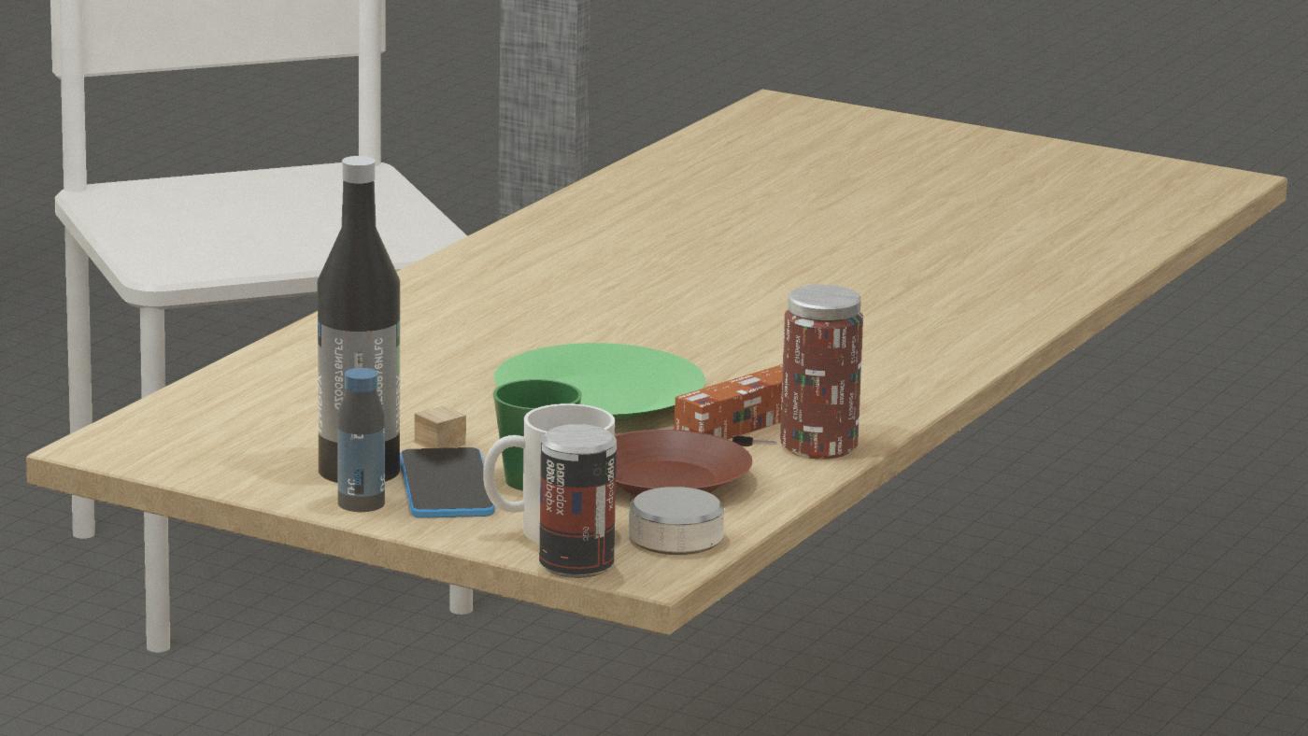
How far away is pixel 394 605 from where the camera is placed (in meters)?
5.159

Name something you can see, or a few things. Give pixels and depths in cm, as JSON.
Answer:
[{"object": "phone", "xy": [445, 482], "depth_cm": 387.2}, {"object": "bottle", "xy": [358, 318], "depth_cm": 382.9}]

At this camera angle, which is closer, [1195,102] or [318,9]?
[318,9]

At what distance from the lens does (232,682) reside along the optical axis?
4.932m

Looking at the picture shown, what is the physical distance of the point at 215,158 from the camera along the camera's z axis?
6.922m

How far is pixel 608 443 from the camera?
143.99 inches

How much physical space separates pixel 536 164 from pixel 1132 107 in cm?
156.5

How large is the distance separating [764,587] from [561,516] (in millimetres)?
1597

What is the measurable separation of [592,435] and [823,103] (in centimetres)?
152.6

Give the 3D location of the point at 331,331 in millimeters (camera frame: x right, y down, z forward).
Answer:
(-295, -34, 3841)

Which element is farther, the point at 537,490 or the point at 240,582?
the point at 240,582

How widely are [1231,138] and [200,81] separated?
70.46 inches

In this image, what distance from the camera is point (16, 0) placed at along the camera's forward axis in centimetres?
784.8

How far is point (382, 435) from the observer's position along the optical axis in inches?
149.95

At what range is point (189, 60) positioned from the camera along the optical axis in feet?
17.060

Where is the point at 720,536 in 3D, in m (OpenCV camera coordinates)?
(0.060, 0.151, 3.759)

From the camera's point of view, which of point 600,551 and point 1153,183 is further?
point 1153,183

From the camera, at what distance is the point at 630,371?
164.30 inches
